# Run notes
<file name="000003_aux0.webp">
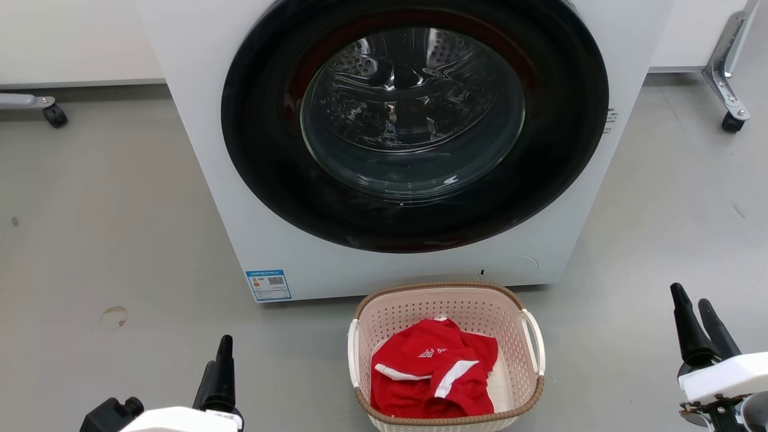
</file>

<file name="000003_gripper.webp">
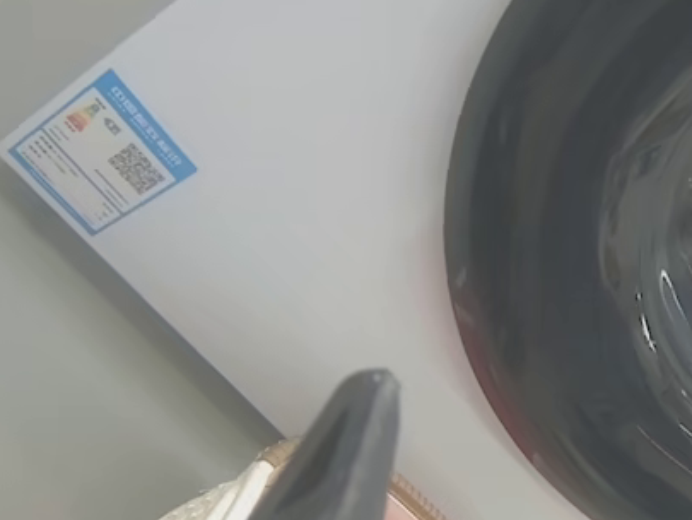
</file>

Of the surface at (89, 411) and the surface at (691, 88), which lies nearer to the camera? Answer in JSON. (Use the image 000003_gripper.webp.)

{"value": "surface at (691, 88)"}

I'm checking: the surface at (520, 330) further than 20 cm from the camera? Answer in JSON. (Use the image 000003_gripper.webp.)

{"value": true}

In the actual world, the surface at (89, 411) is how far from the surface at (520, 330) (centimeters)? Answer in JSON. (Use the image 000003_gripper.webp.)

{"value_cm": 29.4}

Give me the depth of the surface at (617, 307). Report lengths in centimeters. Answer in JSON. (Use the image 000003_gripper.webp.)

{"value_cm": 42.2}

